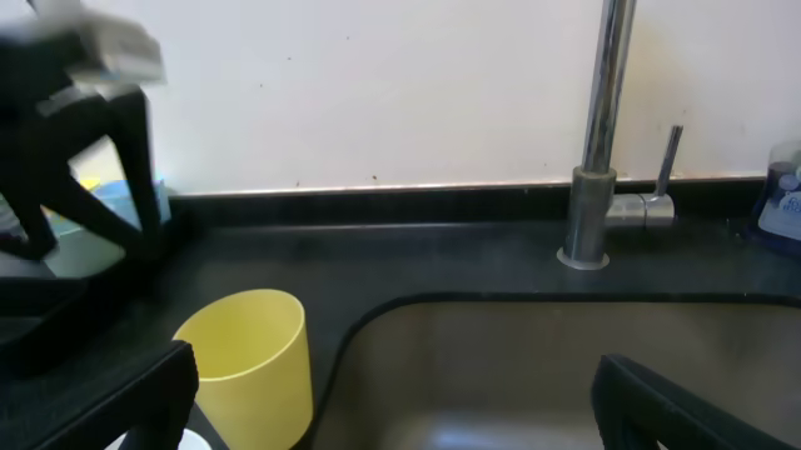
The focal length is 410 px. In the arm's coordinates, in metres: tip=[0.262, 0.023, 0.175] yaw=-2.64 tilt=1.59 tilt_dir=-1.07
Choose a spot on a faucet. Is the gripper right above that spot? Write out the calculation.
Faucet: pixel (601, 149)
Going straight down, the gripper lands: below the picture
Gap right in the picture ≈ 0.167 m
Gap up in the picture ≈ 0.272 m
Picture right, in the arm's axes = (cos(yaw), sin(yaw)) = (cos(-2.64), sin(-2.64)) = (-0.877, -0.481)
Picture up, in the arm's axes = (-sin(yaw), cos(yaw)) = (0.481, -0.877)
Move = gap right × picture right + gap up × picture up = 0.167 × (-0.877, -0.481) + 0.272 × (0.481, -0.877) = (-0.016, -0.319) m
Target = tip + move = (0.262, 0.023) + (-0.016, -0.319) = (0.246, -0.296) m
Distance to move = √((-0.016)² + (-0.319)²) = 0.319 m
Lined up (within 0.02 m)? 0.319 ≥ 0.02, so no
